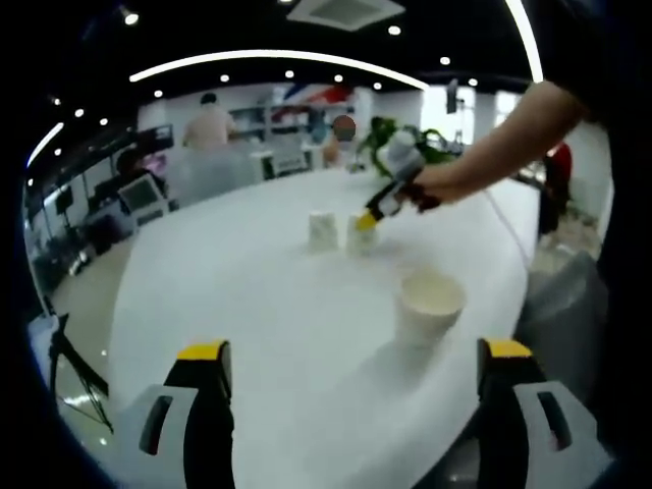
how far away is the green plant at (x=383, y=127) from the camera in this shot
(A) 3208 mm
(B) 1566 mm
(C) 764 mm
(C) 764 mm

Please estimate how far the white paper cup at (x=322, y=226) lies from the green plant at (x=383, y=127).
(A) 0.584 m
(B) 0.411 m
(A) 0.584 m

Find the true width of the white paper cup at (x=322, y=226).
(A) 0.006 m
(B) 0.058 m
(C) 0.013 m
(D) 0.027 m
(B) 0.058 m

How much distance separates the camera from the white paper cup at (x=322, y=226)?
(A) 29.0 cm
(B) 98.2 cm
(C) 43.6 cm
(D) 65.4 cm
(C) 43.6 cm

